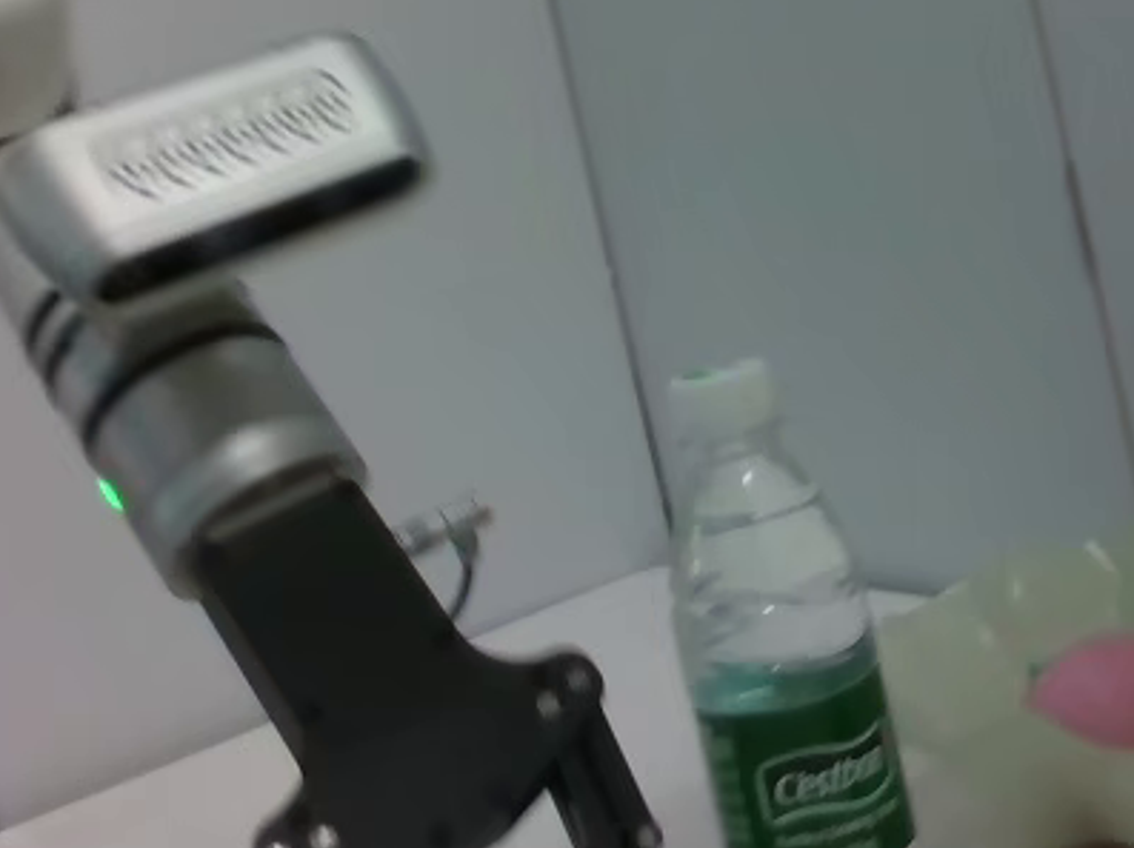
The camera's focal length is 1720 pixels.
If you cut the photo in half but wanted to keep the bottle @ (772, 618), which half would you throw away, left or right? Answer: left
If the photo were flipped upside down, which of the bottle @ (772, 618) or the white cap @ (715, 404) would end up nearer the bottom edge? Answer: the white cap
